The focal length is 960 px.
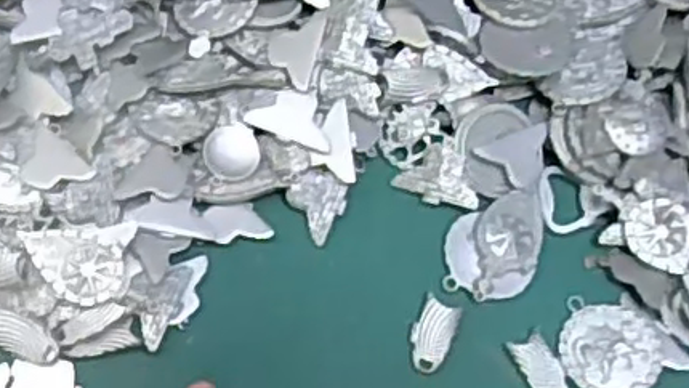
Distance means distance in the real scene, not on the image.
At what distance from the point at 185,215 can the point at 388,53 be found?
113mm

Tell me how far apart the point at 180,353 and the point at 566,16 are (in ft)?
0.722

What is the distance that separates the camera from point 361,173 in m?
0.408

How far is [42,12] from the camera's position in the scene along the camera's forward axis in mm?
389

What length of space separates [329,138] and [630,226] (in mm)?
127

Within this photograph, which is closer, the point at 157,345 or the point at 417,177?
the point at 157,345

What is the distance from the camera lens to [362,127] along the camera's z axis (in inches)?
16.13

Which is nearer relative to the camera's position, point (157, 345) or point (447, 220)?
point (157, 345)

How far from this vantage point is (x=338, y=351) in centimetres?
38.1

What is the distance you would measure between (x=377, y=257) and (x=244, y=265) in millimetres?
55

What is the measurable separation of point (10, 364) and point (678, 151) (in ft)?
0.939

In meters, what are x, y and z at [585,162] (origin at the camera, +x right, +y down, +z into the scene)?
(0.099, -0.013, 0.414)

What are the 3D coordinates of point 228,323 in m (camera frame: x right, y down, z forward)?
(-0.046, 0.051, 0.378)

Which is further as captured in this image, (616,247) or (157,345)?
(616,247)

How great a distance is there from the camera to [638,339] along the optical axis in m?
0.397

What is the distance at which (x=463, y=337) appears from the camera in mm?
391

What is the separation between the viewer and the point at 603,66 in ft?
1.393

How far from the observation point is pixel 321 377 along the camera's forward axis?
0.375 m

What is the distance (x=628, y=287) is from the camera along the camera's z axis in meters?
0.406

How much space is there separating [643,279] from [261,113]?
0.168 meters

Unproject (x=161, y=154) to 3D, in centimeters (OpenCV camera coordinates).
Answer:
(-7.5, -1.6, 38.9)
